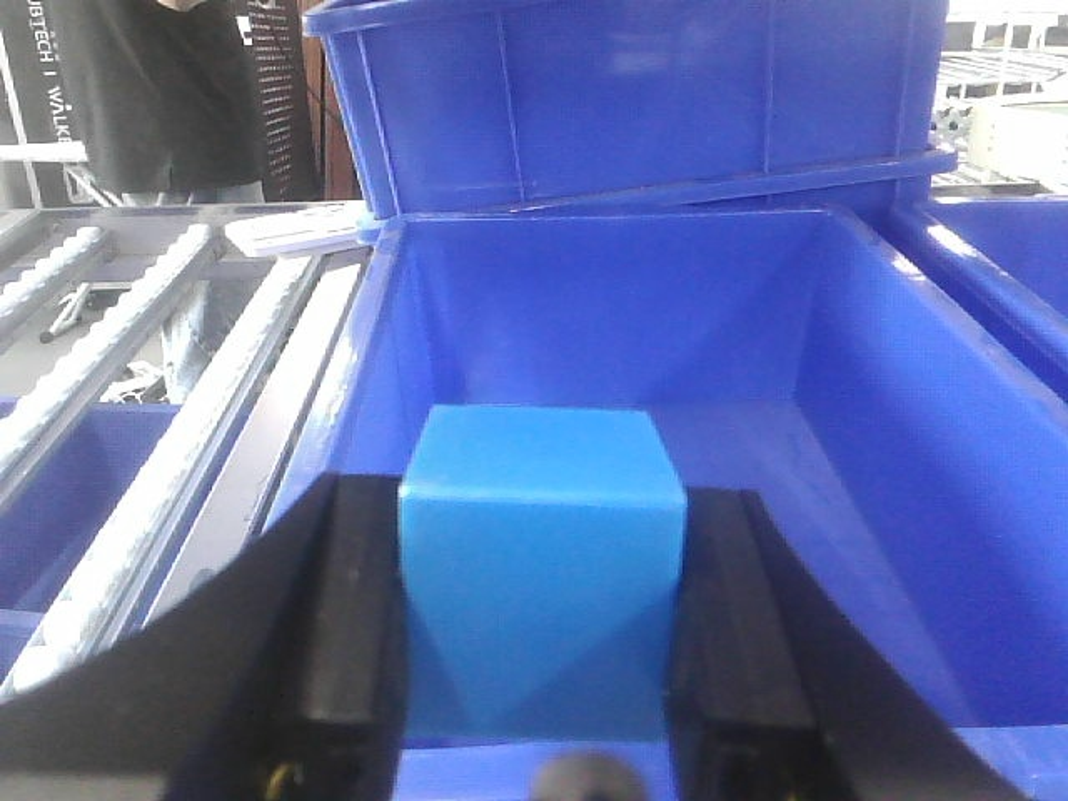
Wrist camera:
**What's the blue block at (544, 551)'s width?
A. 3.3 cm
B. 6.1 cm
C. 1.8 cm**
A

